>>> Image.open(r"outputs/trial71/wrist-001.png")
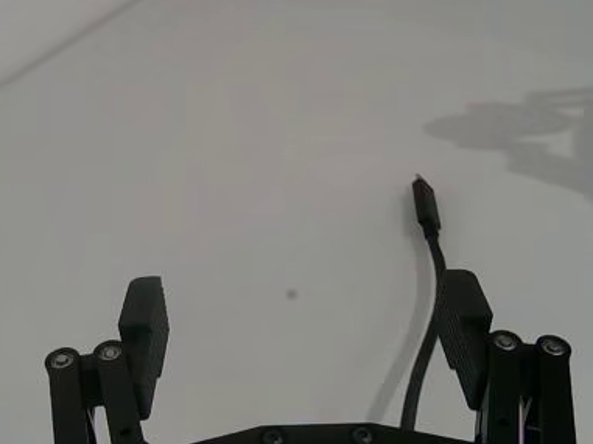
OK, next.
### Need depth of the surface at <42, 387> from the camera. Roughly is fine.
0.31 m

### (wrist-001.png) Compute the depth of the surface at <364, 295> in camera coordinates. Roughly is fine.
0.29 m

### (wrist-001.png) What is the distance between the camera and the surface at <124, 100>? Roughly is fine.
0.46 m

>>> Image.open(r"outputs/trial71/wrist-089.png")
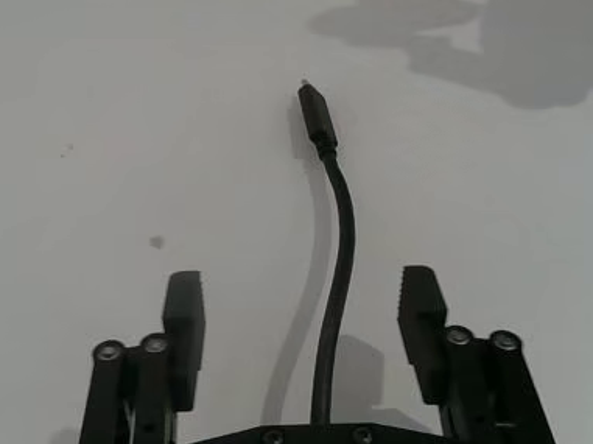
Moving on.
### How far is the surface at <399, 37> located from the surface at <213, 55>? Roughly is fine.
0.09 m

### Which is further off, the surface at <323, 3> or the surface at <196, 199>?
The surface at <323, 3>

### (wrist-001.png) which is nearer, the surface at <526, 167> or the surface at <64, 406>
The surface at <64, 406>

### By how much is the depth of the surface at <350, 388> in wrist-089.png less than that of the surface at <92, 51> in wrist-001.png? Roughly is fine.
0.35 m

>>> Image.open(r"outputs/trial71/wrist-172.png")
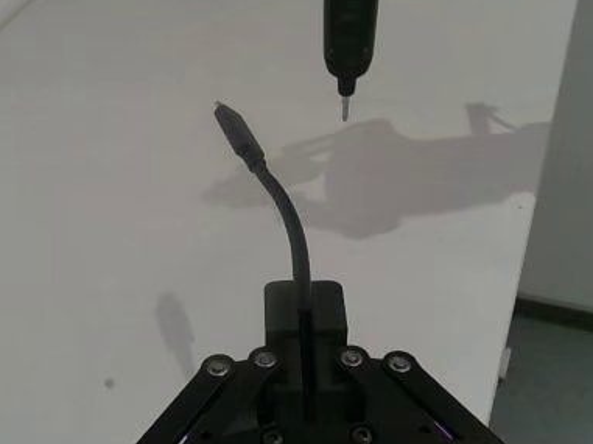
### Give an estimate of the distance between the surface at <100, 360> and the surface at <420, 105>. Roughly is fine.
0.26 m

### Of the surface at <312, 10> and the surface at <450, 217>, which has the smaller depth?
The surface at <450, 217>

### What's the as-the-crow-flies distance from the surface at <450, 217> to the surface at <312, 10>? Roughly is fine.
0.27 m

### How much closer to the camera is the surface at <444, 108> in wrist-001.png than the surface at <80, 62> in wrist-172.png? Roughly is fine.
0.17 m

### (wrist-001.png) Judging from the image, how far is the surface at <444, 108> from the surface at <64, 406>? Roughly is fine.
0.29 m

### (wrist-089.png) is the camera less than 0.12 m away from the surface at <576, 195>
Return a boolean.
False

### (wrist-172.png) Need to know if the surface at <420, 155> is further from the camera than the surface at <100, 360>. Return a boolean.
True

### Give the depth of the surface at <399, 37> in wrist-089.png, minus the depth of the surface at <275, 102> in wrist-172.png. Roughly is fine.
-0.16 m

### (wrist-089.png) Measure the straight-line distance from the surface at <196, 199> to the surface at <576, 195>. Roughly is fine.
0.14 m

